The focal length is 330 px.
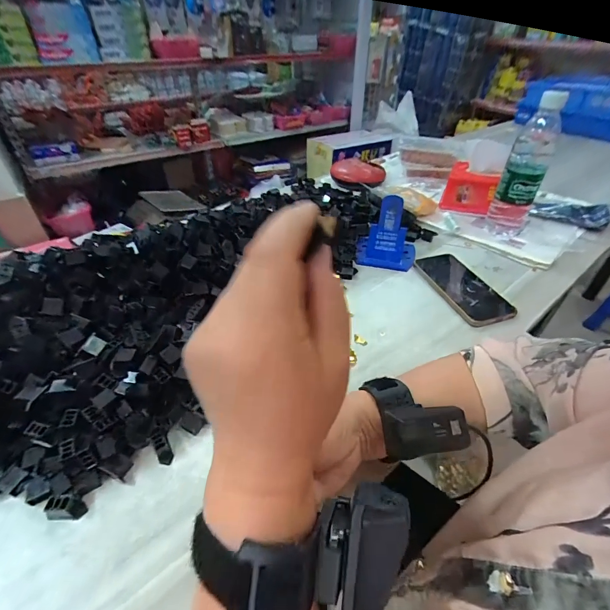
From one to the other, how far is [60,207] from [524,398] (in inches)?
84.09

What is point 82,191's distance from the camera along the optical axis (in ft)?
5.49

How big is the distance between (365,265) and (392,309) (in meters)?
0.11

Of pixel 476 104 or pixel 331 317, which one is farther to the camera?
pixel 476 104

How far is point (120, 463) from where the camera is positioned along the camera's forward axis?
30.2 cm

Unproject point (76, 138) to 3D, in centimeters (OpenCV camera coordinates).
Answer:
(-116.0, -84.4, 169.5)

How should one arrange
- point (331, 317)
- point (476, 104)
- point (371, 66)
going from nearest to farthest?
point (331, 317), point (371, 66), point (476, 104)

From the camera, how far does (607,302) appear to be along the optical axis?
137.3 centimetres

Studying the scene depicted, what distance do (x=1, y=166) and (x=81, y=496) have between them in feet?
5.00

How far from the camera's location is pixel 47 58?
4.345ft

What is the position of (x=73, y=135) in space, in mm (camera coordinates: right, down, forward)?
(-1157, -844, 1668)

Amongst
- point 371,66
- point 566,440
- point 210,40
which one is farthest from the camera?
point 210,40

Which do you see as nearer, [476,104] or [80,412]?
[80,412]

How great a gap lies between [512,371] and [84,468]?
38.1cm

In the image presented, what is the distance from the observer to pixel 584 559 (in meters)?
0.18

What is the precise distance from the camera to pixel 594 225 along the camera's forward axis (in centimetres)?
60.9

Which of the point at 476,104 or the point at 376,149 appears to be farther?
the point at 476,104

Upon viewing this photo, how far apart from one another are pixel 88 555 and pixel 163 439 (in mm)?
92

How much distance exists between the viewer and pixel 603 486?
0.662ft

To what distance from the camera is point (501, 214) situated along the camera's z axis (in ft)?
2.07

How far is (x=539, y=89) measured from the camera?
44.13 inches

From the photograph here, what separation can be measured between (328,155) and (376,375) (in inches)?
70.46

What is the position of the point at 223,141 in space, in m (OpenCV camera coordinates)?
(-0.431, -0.866, 1.775)
